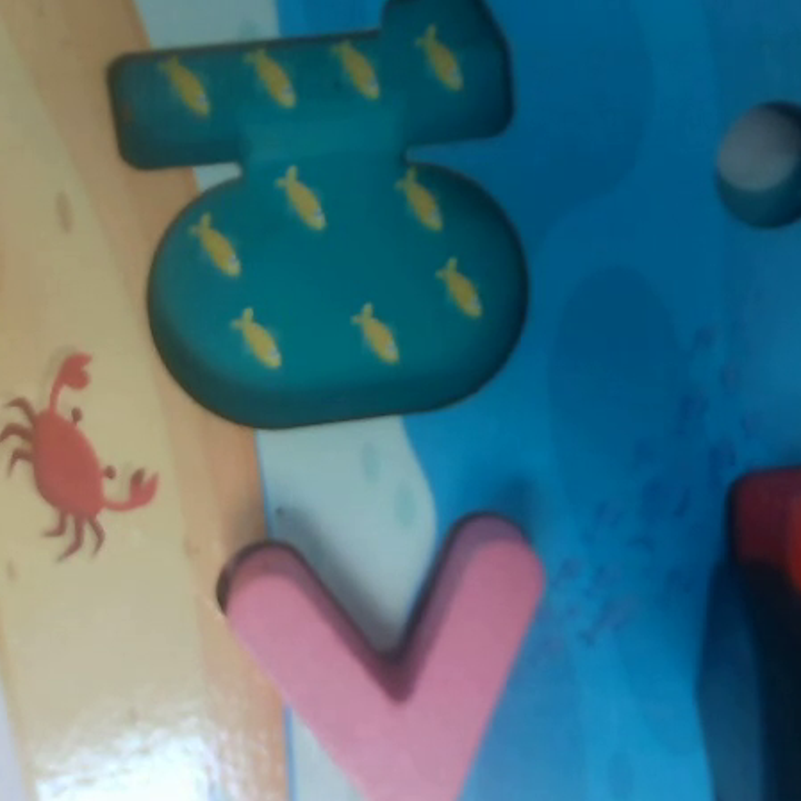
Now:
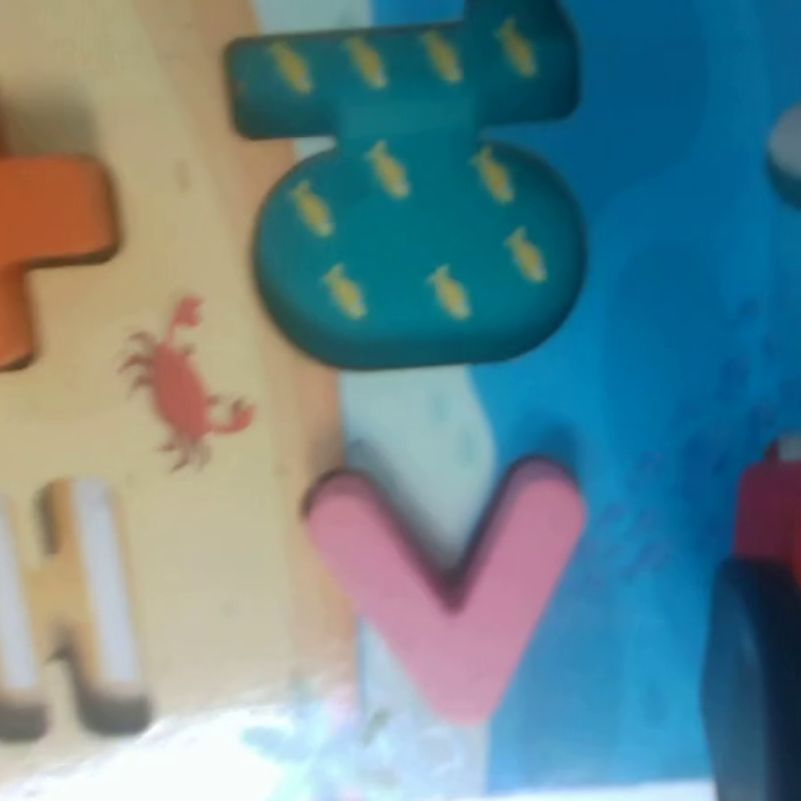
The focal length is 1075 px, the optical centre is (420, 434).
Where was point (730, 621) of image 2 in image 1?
on the gripper
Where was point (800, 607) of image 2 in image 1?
on the gripper
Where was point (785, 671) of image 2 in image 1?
on the gripper
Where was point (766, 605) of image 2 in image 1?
on the gripper
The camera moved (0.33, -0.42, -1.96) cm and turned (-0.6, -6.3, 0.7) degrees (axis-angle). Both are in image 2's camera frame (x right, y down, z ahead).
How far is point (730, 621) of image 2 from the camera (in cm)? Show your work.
In image 1: it moves with the camera, so can't triangulate
Depth by eye ~ 10.2 cm
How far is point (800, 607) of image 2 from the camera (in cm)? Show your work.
In image 1: it moves with the camera, so can't triangulate
Depth by eye ~ 9.8 cm
